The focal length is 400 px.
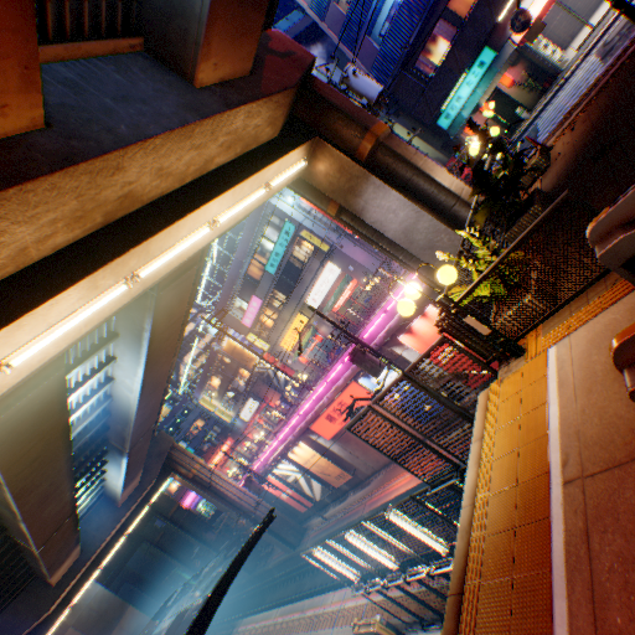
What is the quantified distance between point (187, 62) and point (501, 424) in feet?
28.5

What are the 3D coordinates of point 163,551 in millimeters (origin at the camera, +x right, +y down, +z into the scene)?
(-20163, 30863, 55068)

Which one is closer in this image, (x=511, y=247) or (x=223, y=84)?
(x=511, y=247)

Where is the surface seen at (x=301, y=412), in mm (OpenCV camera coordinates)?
(-934, 6349, 27042)

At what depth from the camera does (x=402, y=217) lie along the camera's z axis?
12.6 m

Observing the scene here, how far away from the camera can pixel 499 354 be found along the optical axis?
20.2ft

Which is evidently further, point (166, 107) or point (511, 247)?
point (166, 107)

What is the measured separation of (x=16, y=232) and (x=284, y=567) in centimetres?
4078

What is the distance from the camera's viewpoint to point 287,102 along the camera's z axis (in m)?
10.3

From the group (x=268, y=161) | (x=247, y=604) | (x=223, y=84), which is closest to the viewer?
(x=223, y=84)

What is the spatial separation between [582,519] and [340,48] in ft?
90.5

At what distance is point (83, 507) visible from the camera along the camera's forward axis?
92.8 feet

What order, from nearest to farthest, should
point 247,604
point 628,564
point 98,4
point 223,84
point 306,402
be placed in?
point 628,564, point 98,4, point 223,84, point 306,402, point 247,604

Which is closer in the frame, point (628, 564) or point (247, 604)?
point (628, 564)

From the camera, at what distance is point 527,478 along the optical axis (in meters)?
4.23

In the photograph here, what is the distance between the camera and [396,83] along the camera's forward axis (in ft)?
70.5

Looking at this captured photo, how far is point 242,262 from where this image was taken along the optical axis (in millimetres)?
36201

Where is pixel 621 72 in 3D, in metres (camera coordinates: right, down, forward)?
(7.96, -6.40, 9.63)

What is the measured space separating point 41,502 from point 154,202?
13.8m

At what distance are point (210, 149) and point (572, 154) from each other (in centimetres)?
868

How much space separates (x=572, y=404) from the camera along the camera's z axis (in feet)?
14.0

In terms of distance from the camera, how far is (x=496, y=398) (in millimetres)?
5803

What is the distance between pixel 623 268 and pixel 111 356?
1751 cm
